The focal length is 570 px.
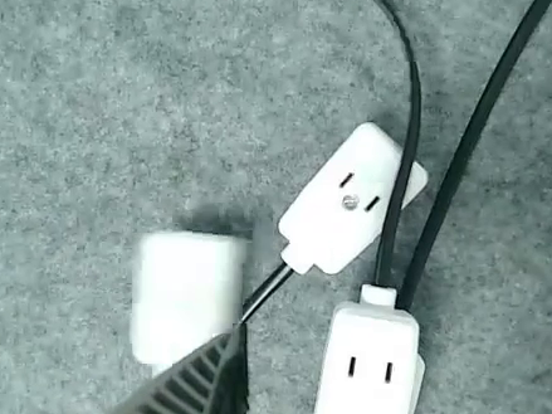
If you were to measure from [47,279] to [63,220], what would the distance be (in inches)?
0.97

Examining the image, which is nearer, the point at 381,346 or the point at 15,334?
the point at 381,346

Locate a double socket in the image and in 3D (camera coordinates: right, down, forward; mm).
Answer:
(369, 398), at (30, 61, 176)

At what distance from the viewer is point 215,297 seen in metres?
0.20

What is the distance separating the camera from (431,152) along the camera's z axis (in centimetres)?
20.9

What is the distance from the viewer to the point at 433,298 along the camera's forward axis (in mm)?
212

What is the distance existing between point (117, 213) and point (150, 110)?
41mm

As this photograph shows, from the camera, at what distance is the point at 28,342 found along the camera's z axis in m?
0.23

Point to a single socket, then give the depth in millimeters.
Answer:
[351,199], 193 millimeters

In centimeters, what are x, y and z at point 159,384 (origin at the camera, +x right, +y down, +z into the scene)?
(-2.1, 3.1, 10.0)

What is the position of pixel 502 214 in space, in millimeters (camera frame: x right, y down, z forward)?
(84, 3, 207)

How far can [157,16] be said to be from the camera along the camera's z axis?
217mm

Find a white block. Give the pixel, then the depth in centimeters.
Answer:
(186, 293), 20.1 centimeters

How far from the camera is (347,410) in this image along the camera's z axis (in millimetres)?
177

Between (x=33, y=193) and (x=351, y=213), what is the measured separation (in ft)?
0.41

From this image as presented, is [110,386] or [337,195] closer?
[337,195]

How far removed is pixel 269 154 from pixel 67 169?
78 millimetres

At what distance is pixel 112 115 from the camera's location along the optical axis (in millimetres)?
222

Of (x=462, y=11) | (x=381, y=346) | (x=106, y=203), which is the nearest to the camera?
(x=381, y=346)

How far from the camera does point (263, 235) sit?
21.8 centimetres
